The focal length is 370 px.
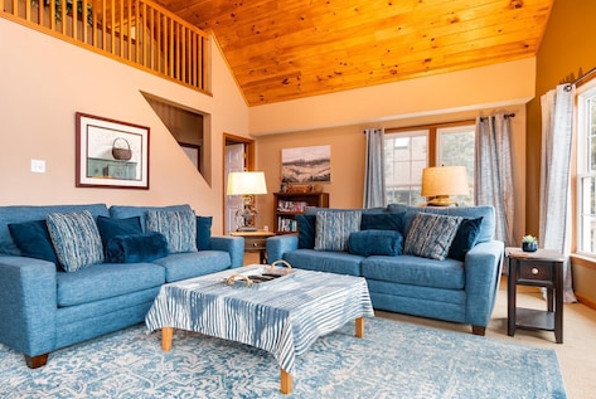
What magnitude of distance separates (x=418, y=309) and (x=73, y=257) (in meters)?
2.54

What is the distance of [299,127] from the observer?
18.9 feet

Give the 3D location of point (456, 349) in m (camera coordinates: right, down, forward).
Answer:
(0.98, 0.93, 2.38)

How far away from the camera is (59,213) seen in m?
2.82

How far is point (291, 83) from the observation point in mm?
5559

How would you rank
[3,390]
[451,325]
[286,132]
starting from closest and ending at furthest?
[3,390] < [451,325] < [286,132]

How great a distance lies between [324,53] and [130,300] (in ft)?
12.8

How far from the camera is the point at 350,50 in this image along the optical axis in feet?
16.0

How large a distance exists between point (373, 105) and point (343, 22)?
45.4 inches

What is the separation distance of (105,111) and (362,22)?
123 inches

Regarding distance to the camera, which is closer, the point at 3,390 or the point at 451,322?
the point at 3,390

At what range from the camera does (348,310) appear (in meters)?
2.33

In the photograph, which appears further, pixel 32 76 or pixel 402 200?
pixel 402 200

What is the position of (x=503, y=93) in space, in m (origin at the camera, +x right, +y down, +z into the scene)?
(2.38, -1.23, 4.45)

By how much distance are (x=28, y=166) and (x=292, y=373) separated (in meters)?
3.04

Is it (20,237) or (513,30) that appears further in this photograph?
(513,30)

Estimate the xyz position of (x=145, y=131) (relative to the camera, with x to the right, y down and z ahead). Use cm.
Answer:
(-181, -80, 435)

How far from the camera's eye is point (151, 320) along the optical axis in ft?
7.47

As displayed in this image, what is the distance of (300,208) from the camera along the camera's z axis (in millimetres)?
5821

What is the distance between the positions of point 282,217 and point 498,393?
4436mm

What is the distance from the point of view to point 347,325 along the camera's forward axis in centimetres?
280

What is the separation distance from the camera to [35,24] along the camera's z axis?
3305 millimetres

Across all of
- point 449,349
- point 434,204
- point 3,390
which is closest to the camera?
point 3,390
